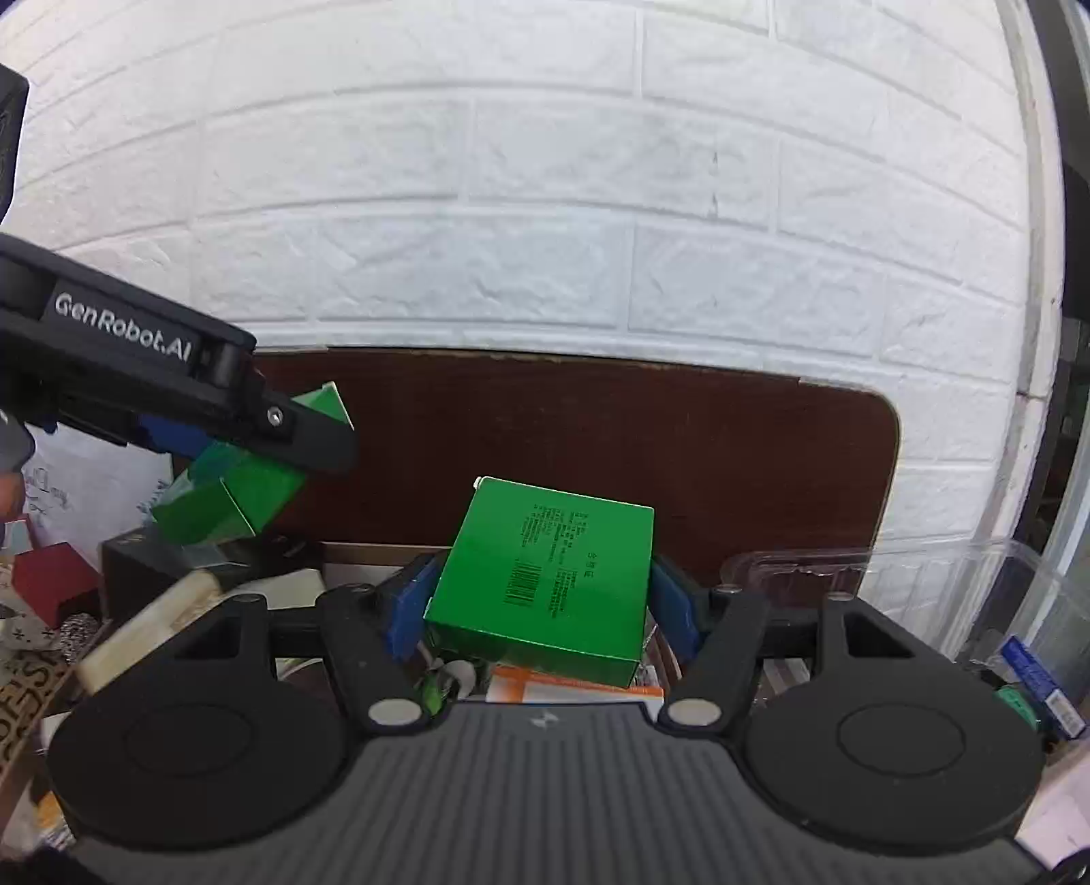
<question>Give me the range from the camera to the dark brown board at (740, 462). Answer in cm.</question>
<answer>28.0 cm.</answer>
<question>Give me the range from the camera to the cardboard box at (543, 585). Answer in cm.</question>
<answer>12.0 cm.</answer>
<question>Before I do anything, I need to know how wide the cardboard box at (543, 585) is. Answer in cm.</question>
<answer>Approximately 5.0 cm.</answer>
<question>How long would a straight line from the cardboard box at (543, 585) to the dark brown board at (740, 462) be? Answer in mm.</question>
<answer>That's roughly 197 mm.</answer>
